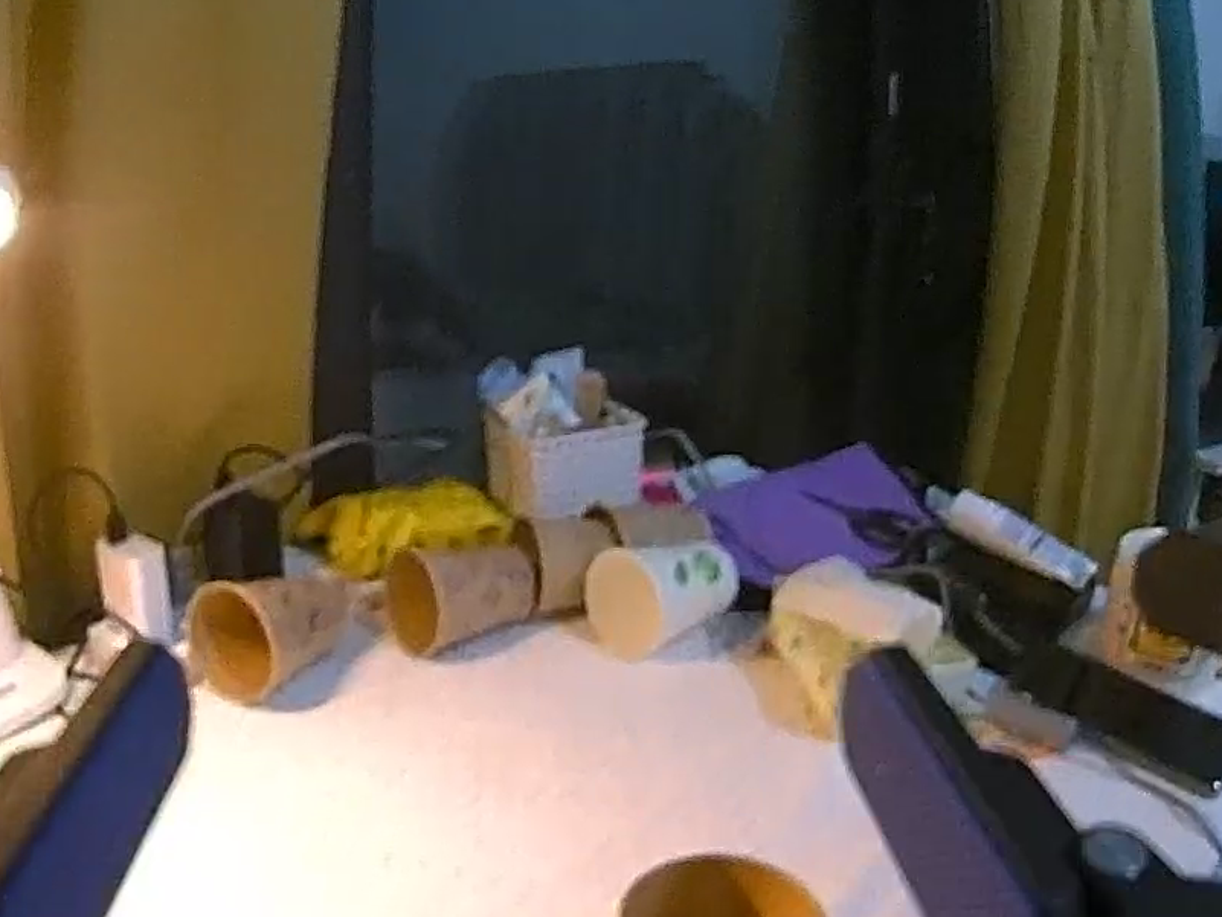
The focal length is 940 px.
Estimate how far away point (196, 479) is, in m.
0.614
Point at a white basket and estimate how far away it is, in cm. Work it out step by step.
Location: (562, 475)
Opposite edges: (487, 464), (642, 456)
Apparent size = sqrt((642 - 487)^2 + (464 - 456)^2) = 155 px
Actual size: about 11.8 cm
Depth = focal length * actual size / apparent size = 940 * 11.8 / 155 = 71.6 cm
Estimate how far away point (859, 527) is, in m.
0.696
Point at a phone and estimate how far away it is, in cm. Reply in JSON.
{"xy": [1138, 722], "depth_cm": 44.3}
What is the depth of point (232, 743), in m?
0.489
